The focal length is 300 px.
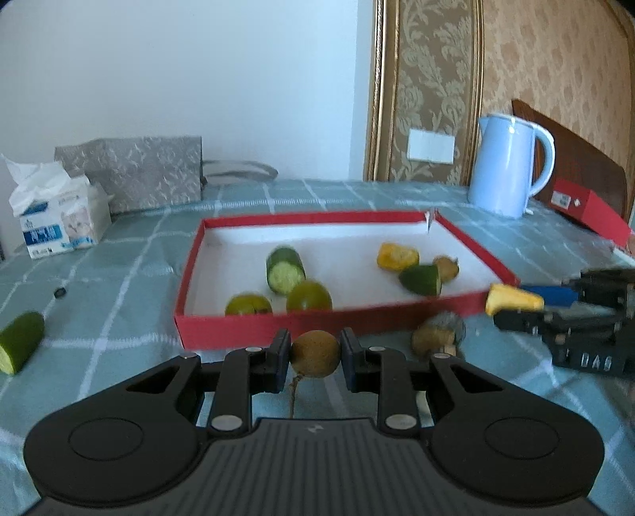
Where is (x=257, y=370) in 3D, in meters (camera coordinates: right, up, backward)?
(-0.020, -0.036, -0.097)

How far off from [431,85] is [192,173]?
694 millimetres

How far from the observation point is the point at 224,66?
625 mm

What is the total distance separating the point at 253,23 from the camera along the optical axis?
1.916ft

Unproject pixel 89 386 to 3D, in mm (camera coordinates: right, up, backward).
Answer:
(-161, -87, -153)

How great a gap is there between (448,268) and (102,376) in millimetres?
328

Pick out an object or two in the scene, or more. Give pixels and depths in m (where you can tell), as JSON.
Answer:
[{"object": "red tray", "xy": [278, 322]}, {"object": "small brown round fruit", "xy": [316, 353], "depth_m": 0.125}]

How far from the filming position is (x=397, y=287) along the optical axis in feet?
0.95

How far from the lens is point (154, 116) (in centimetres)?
63.2

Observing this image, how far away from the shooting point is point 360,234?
15.25 inches

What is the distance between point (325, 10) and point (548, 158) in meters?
0.70

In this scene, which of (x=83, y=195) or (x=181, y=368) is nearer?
(x=181, y=368)

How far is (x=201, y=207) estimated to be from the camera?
0.47m

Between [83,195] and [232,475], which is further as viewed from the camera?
[83,195]

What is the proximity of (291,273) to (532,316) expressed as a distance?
0.20 meters

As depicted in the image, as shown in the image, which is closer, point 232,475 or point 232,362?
point 232,475

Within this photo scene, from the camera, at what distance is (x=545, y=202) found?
76.4 centimetres

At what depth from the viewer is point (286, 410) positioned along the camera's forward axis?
165mm
